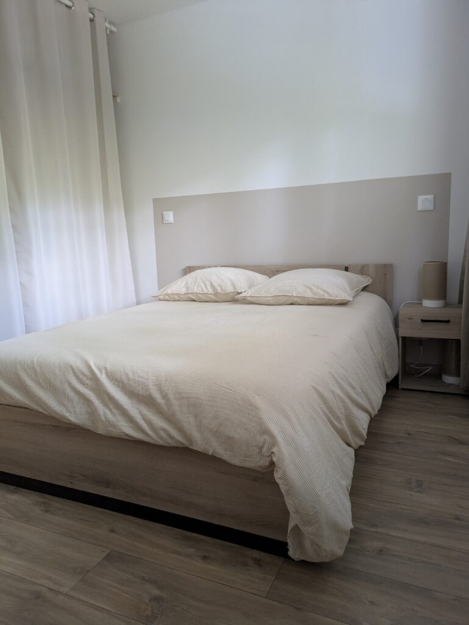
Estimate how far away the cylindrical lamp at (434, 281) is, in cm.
258.3
